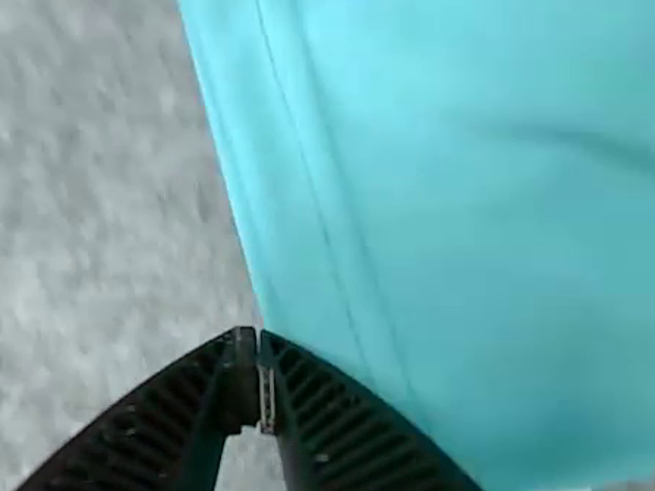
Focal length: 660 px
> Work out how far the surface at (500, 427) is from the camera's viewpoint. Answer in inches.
About 5.5 in
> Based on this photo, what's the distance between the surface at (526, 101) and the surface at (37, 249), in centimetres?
About 10.1 cm
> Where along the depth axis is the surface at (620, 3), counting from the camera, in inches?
About 5.0 in
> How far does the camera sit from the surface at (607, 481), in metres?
About 0.147 m
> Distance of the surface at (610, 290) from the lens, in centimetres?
About 13.4 cm
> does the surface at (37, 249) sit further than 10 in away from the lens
No
